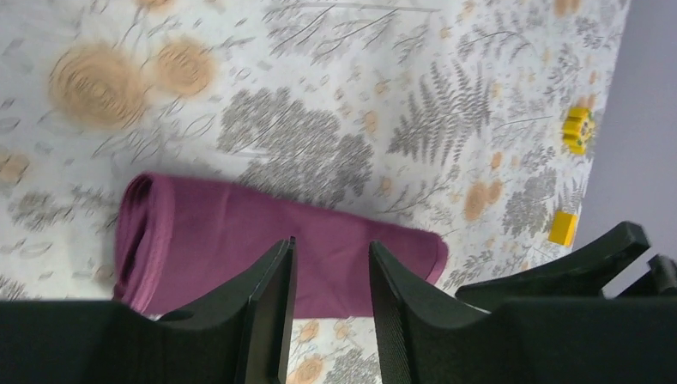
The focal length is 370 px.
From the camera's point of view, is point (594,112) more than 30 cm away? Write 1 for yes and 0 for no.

1

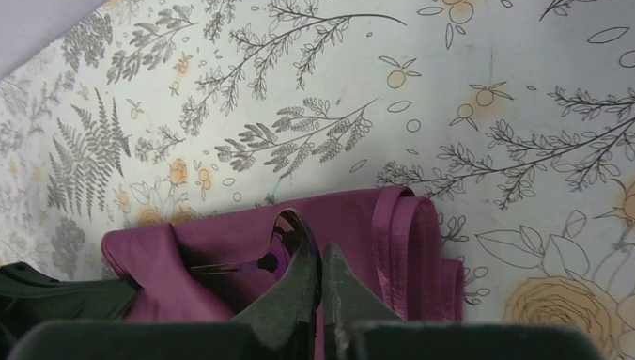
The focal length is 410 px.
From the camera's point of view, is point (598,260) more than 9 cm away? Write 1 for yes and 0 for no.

1

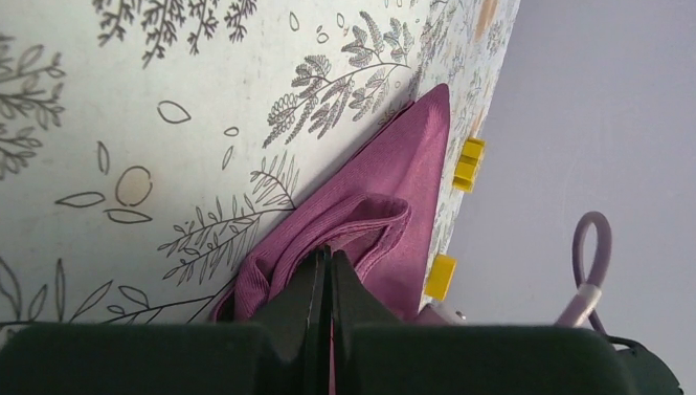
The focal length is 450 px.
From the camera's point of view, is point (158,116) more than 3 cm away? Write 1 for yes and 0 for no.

1

